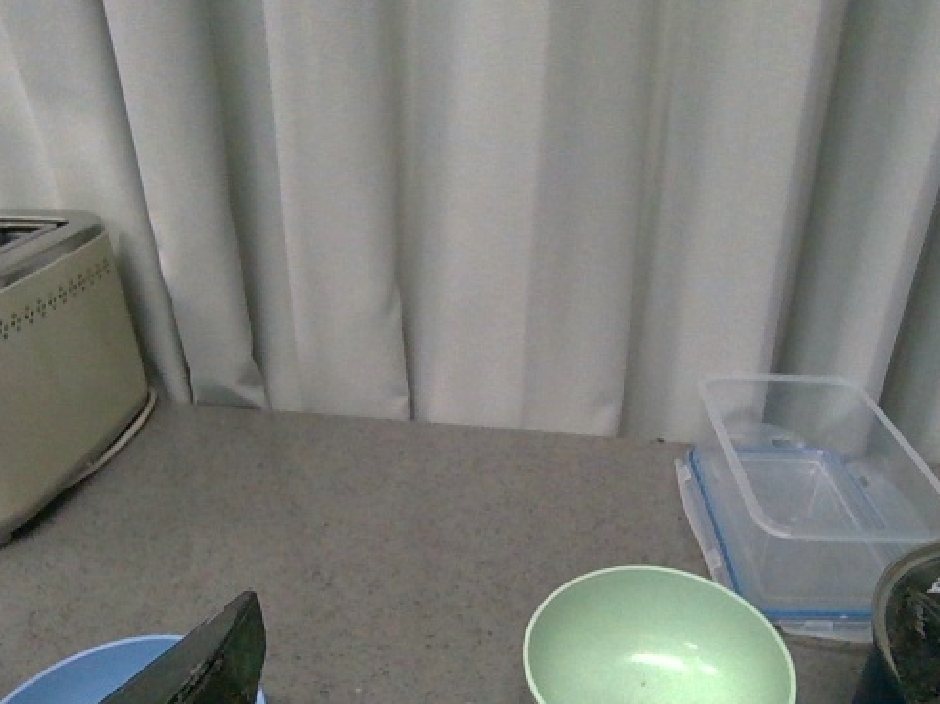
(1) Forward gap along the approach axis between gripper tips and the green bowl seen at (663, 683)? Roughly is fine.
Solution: 0.23 m
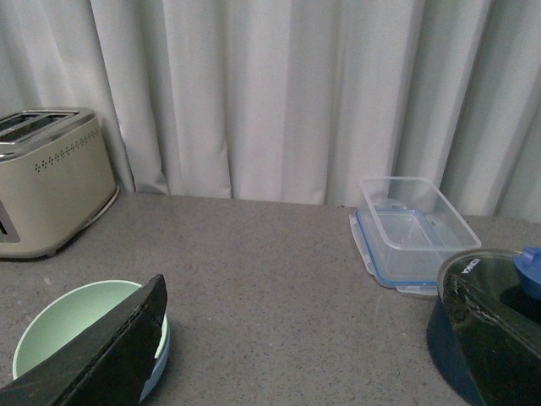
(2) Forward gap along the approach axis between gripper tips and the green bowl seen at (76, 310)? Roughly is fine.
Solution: 0.18 m
